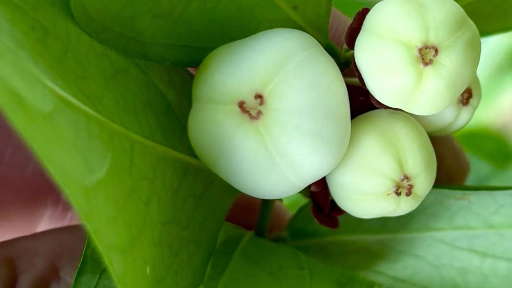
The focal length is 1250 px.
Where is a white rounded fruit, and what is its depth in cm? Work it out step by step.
Location: (269, 113)
Endpoints: (263, 197), (278, 28)
Size in pixels = √((278 − 263)² + (197 − 28)²) = 170 px
Actual size ≈ 1.6 cm
Distance = focal length × actual size ÷ size in pixels = 1250 × 1.6 ÷ 170 = 11.8 cm
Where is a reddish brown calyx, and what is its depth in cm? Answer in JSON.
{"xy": [324, 205], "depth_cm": 13.4}
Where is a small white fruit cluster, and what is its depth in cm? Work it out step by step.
Location: (310, 109)
Endpoints: (194, 147), (474, 74)
Size in pixels = √((474 − 194)² + (147 − 74)²) = 289 px
Actual size ≈ 2.8 cm
Distance = focal length × actual size ÷ size in pixels = 1250 × 2.8 ÷ 289 = 12.1 cm
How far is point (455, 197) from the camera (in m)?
0.136
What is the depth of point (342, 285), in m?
0.132
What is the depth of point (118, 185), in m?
0.110
